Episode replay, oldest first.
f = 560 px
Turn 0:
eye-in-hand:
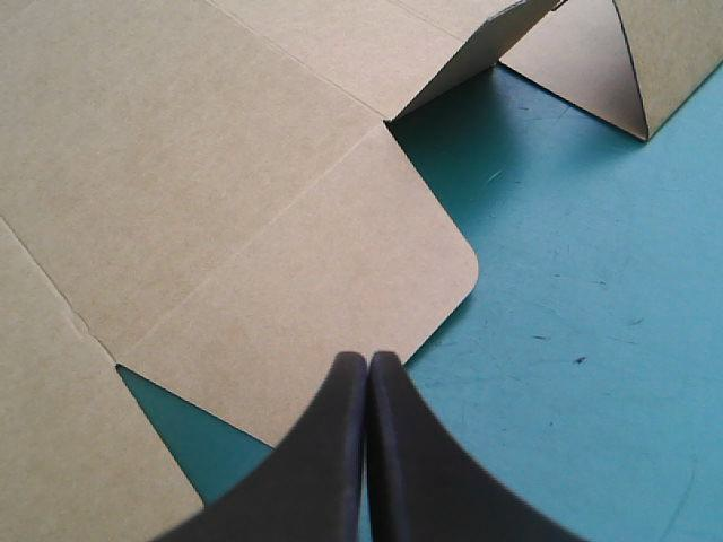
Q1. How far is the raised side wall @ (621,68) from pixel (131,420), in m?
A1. 0.330

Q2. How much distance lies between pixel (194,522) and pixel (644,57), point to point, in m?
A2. 0.330

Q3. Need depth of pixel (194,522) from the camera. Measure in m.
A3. 0.062

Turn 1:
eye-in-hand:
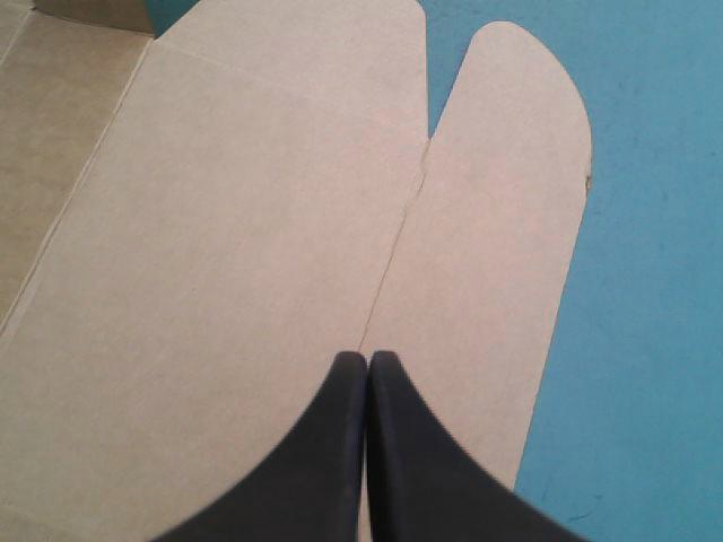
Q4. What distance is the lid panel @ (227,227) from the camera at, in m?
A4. 0.332

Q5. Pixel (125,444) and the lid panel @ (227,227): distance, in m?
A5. 0.129

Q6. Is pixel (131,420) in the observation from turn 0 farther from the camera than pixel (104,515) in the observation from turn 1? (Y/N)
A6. N

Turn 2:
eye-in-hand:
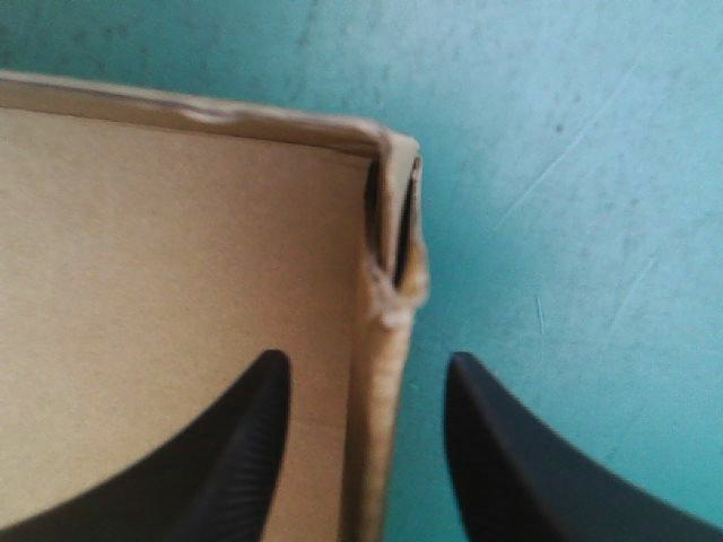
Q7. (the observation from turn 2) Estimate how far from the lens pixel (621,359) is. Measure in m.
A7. 0.178

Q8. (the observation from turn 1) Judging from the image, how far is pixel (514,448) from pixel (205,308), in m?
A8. 0.186

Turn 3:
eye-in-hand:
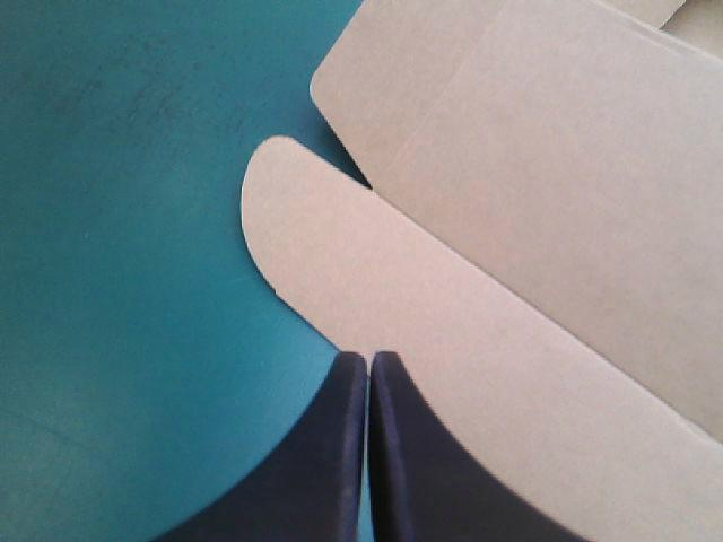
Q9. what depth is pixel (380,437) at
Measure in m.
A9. 0.089

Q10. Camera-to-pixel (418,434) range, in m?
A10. 0.086

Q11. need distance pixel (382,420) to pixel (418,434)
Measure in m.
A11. 0.007

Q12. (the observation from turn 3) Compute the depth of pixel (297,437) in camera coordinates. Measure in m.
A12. 0.084

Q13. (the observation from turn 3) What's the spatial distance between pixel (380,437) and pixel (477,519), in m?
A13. 0.028

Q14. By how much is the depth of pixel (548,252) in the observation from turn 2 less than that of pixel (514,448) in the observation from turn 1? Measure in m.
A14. 0.126

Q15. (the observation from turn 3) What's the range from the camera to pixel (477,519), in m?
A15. 0.063

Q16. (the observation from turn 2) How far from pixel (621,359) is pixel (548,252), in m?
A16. 0.043

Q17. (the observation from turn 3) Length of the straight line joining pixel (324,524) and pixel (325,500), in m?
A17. 0.006

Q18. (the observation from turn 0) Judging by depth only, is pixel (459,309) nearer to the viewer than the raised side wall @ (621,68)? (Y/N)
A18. Y

